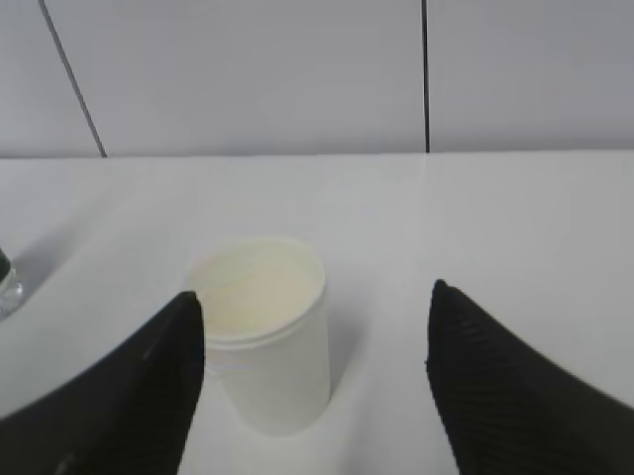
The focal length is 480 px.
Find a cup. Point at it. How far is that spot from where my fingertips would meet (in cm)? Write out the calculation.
Where the fingertips would meet: pixel (314, 321), depth ~ 12.1 cm
Cup: pixel (264, 335), depth ~ 20.8 cm
Ahead = object depth - fingertip depth = 20.8 - 12.1 = 8.7 cm
Right of the fingertips ~ -2.3 cm
Down from the fingertips ~ 2.4 cm
Straight-line distance = sqrt(ahead**2 + right**2 + down**2) = sqrt(8.7**2 + (-2.3)**2 + 2.4**2) = 9.3 cm
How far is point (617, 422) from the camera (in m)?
0.07
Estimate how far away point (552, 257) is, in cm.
33.9
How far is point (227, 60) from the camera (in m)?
0.51
